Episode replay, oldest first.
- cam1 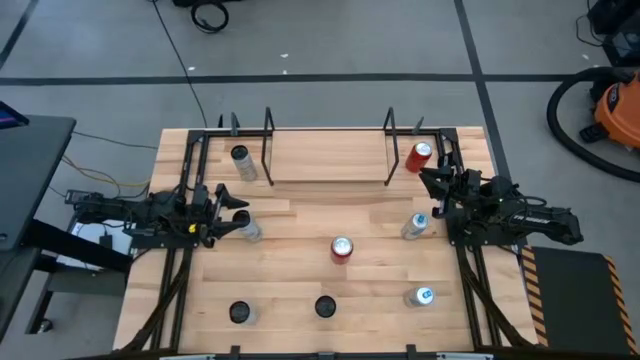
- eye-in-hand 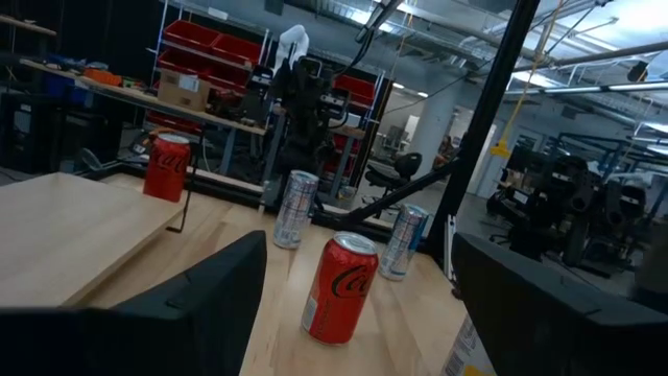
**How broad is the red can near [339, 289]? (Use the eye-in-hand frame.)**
6.0cm

